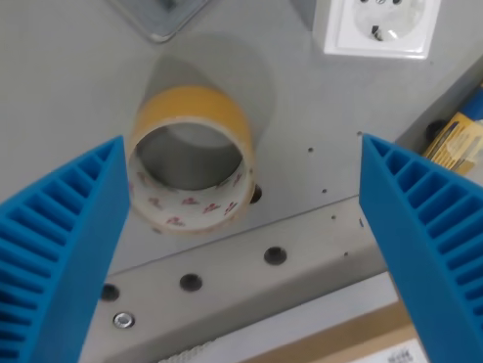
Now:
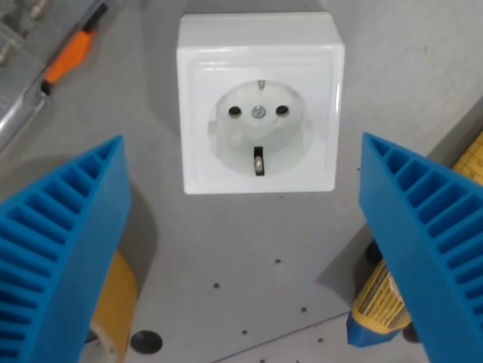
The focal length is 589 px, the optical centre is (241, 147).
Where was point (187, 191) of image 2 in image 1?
[326, 51]
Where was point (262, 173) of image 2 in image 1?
[382, 40]
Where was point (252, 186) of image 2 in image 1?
[373, 50]
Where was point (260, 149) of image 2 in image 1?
[377, 27]
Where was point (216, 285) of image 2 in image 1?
[311, 149]
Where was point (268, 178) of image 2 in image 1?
[385, 43]
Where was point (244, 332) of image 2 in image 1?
[324, 190]
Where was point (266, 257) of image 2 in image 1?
[351, 129]
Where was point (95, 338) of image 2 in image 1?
[213, 184]
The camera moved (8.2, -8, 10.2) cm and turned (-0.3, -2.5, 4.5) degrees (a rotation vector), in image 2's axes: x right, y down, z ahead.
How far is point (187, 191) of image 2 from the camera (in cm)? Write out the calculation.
Match in image 1: (326, 51)
Lens distortion: small
With the camera's turn undone = (326, 51) rotated by (0.3, 2.5, -4.5) degrees = (344, 40)
Parallax in x = 344 − 187 = 157 px
Pixels from centre = 344 − 241 = 103 px
Depth = (focal length × move right − pixels from centre × move ahead) / parallax = (589 × 8.2 − 103 × 10.2) / 157 = (4829.8 − 1050.6) / 157 = 3779.2 / 157 = 24.1 cm
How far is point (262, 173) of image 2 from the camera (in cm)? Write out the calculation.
Match in image 1: (382, 40)
Lens distortion: small
With the camera's turn undone = (382, 40) rotated by (0.3, 2.5, -4.5) degrees = (400, 24)
Parallax in y = 24 − 173 = -149 px
Pixels from centre = 24 − 147 = -123 px
Depth = (focal length × move down − pixels from centre × move ahead) / parallax = (589 × (-8) − (-123) × 10.2) / (-149) = (-4712 − (-1254.6)) / (-149) = -3457.4 / (-149) = 23.2 cm
